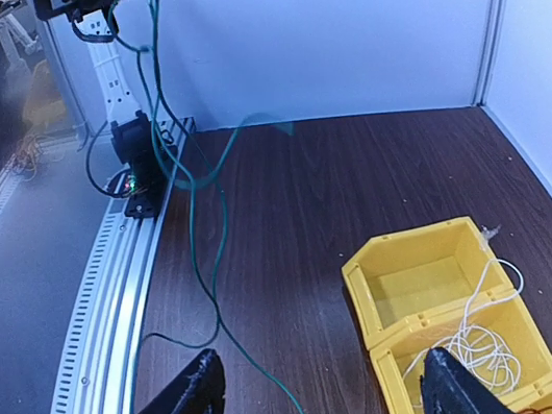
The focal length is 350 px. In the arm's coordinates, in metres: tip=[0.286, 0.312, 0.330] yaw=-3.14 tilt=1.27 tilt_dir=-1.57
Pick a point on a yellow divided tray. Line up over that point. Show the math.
Yellow divided tray: at (422, 272)
Where the gripper would land: below the image
Offset right in the image: about 0.139 m
Offset up in the image: about 0.237 m
Image right, in the arm's axes = (cos(yaw), sin(yaw)) = (cos(-3.14), sin(-3.14)) = (-1.000, -0.002)
Image up, in the arm's axes = (-sin(yaw), cos(yaw)) = (0.002, -1.000)
Move = offset right * image right + offset up * image up = 0.139 * (-1.000, -0.002) + 0.237 * (0.002, -1.000) = (-0.139, -0.237) m
Goal = tip + move = (0.286, 0.312) + (-0.139, -0.237) = (0.147, 0.075) m
Length of the move = sqrt((-0.139)^2 + (-0.237)^2) = 0.275 m
Lined up already (within 0.02 m)? 0.275 >= 0.02, so no
